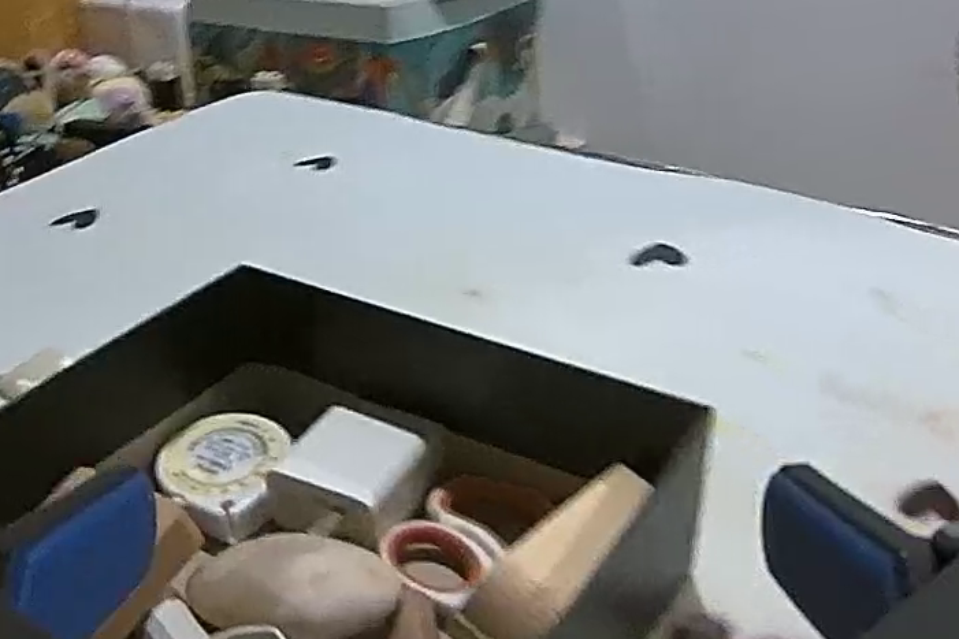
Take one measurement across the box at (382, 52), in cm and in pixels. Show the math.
Physical size ~ 43.7 cm
Edge pixels: (190, 52), (535, 52)
Size in the image = 535 - 190 = 345 px
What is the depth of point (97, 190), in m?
0.65
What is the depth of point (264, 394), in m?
0.40
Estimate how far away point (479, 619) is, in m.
0.26
